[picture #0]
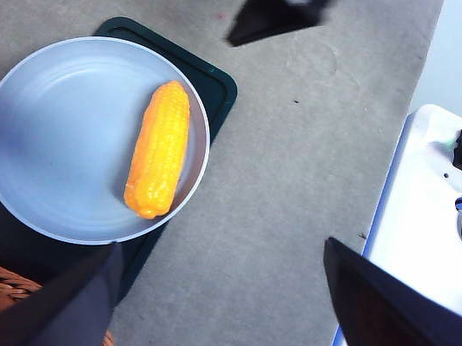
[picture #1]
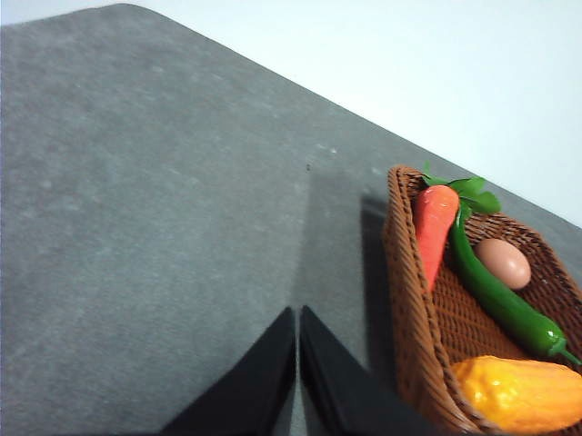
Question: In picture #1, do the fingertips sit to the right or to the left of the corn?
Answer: left

